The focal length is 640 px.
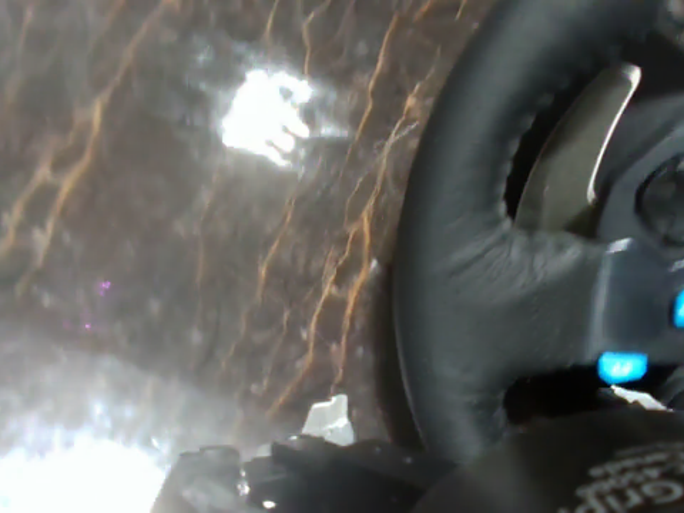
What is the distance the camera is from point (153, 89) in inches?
13.43

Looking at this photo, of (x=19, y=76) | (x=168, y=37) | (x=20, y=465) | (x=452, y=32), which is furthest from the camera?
(x=452, y=32)

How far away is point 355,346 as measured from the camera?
1.030 ft

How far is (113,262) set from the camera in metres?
0.304

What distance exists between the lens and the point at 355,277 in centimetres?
32.8

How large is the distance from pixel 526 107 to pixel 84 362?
211 mm

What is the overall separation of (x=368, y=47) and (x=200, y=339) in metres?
0.199

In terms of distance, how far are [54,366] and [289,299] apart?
0.352 feet

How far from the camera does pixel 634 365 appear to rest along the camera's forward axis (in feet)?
0.694

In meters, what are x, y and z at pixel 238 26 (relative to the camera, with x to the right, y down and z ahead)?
(-0.058, -0.130, 0.367)

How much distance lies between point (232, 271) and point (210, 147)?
0.069m

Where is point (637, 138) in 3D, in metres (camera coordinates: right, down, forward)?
(0.098, -0.039, 0.213)

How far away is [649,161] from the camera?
0.199 metres

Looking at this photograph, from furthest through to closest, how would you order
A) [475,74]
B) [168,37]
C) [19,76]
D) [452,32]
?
1. [452,32]
2. [168,37]
3. [19,76]
4. [475,74]

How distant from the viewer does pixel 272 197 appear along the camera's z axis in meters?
0.334

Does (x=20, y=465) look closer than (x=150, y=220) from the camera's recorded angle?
Yes

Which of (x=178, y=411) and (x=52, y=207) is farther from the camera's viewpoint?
(x=52, y=207)

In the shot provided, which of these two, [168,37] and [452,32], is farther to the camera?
[452,32]

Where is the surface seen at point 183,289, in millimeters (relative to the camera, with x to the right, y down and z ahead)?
(-75, 16, 306)

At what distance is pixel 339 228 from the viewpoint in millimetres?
336

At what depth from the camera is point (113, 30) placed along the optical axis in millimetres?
349

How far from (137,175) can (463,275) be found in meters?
0.186

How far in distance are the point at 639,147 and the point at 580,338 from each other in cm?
6.5
